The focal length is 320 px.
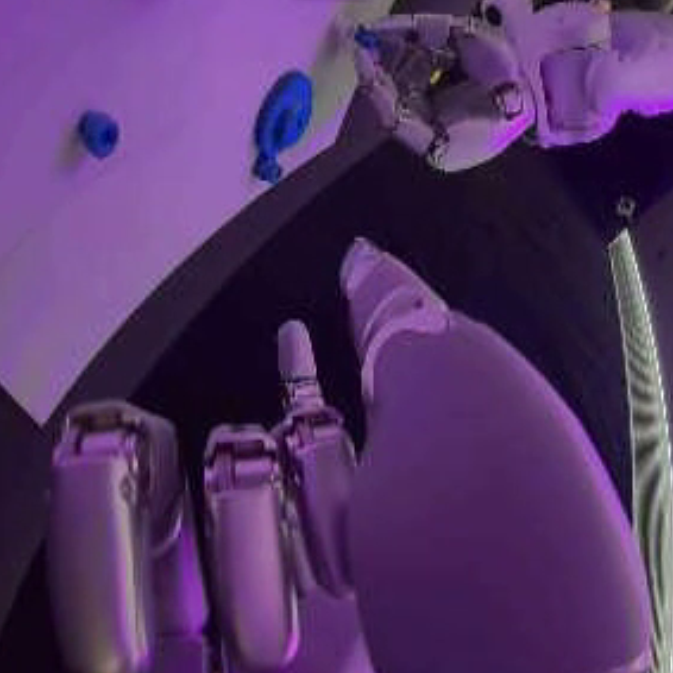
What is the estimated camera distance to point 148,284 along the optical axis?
0.220m

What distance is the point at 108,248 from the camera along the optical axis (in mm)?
160

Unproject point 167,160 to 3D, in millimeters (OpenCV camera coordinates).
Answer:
(-101, -84, 169)

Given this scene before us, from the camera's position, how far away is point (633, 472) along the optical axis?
4.001 feet

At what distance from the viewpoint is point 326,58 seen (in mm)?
250

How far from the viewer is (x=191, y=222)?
231 millimetres

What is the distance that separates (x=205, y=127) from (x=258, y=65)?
0.155ft

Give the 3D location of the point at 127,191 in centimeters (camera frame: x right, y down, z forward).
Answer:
(-11.4, -6.5, 15.2)

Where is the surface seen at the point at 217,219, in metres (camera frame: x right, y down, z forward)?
(-0.103, -0.081, 0.264)

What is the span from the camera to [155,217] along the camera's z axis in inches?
7.43

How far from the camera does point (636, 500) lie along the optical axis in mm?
1132

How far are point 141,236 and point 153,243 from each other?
1.6cm

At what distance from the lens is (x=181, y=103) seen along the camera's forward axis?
152 millimetres

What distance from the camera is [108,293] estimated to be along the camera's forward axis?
0.179 meters
